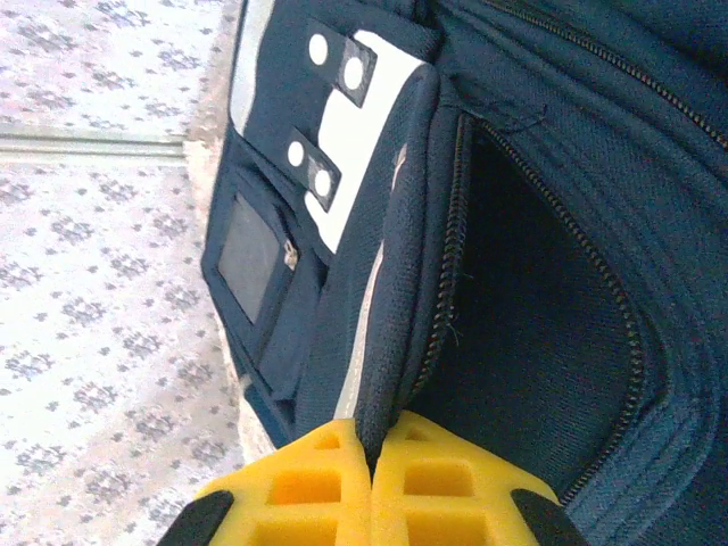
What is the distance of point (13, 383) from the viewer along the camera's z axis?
1.772 ft

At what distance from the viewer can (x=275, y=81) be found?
0.861ft

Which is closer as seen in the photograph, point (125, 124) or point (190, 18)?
point (190, 18)

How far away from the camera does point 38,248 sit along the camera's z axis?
0.587m

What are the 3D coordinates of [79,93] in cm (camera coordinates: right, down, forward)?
(-36.0, -22.6, 55.2)

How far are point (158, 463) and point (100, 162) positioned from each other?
1.450 feet

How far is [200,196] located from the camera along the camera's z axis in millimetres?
631

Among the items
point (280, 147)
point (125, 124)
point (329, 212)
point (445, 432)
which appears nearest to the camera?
point (445, 432)

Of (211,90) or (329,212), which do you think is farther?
(211,90)

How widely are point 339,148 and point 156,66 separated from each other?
0.440m

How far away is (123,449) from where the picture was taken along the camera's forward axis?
0.584 m

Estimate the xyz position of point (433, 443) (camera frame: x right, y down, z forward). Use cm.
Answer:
(1.2, 3.0, 7.8)

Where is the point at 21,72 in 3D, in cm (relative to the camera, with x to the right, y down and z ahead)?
(-38.8, -22.7, 49.5)

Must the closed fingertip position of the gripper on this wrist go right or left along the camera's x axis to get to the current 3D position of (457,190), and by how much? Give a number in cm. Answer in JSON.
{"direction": "right", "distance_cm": 1.8}

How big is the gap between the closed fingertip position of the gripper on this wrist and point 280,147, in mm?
204

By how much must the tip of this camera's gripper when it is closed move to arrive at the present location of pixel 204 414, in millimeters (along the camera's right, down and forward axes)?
(-237, 171, 552)

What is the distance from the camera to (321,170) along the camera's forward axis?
23.0 centimetres

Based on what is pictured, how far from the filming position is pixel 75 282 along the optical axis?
1.973ft

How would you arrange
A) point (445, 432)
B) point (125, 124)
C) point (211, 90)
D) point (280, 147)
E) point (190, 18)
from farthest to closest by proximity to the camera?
point (125, 124), point (211, 90), point (190, 18), point (280, 147), point (445, 432)

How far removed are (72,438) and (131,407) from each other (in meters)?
0.073

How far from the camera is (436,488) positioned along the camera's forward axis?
0.238 feet

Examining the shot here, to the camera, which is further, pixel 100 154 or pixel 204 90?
pixel 100 154

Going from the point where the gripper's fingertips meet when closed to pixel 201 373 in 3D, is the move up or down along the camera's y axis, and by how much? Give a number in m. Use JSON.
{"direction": "down", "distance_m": 0.114}

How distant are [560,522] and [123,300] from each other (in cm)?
68.2

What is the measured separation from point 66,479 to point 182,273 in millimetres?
302

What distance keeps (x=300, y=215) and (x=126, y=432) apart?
20.13 inches

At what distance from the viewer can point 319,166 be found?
0.761 ft
